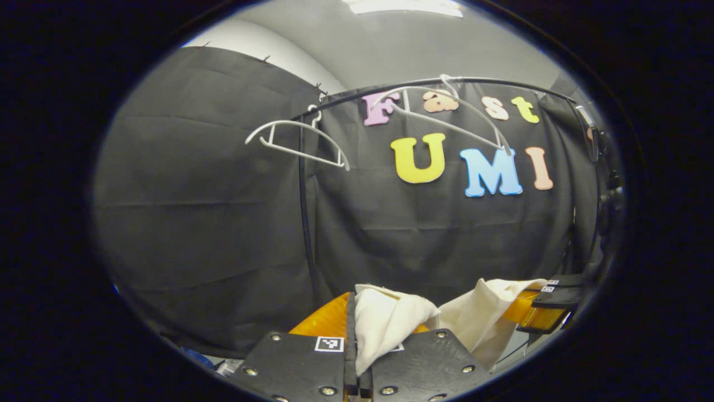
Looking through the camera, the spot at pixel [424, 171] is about 92.7 centimeters away.
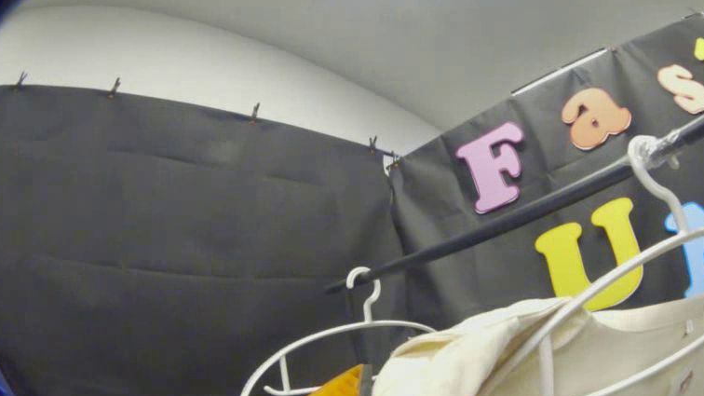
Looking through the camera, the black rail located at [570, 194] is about 21.7 centimeters away.
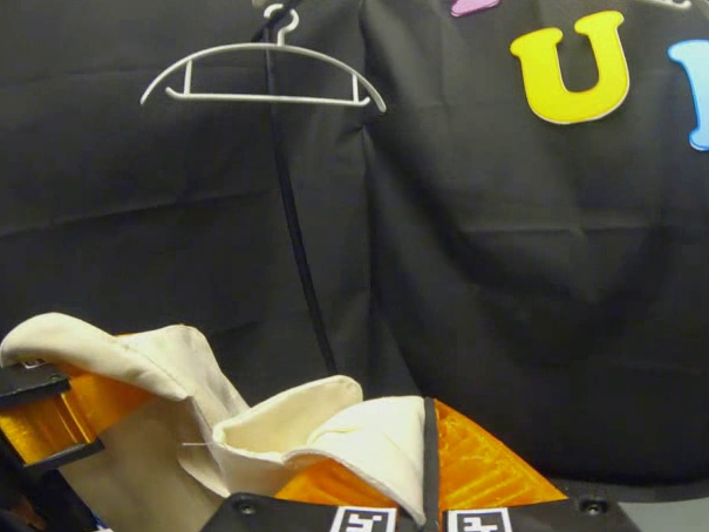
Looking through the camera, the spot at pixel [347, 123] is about 105.1 centimeters away.
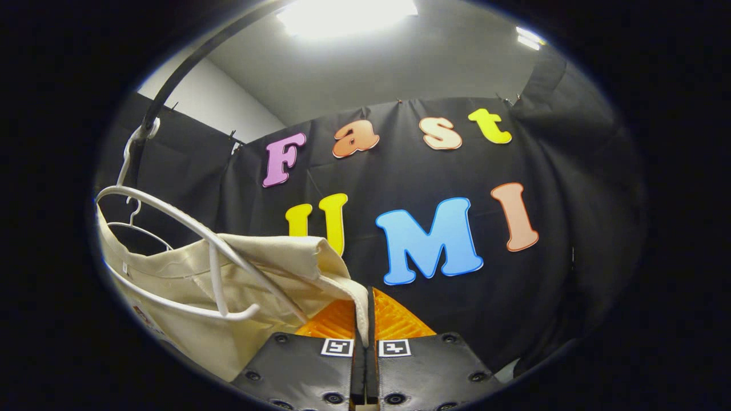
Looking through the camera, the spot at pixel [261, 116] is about 206.4 centimeters away.
